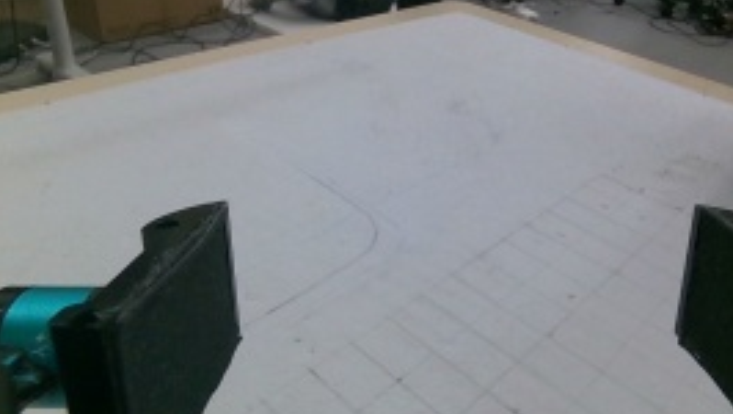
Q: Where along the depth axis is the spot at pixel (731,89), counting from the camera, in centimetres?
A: I'd say 51.8 centimetres.
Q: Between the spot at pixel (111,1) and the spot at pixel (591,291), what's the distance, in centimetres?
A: About 232.2 centimetres.
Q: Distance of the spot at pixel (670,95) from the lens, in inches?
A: Roughly 17.9 inches.
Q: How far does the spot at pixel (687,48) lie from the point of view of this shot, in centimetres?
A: The depth is 280.5 centimetres.
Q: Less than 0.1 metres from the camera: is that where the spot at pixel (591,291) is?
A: no
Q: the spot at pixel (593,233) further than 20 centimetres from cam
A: yes
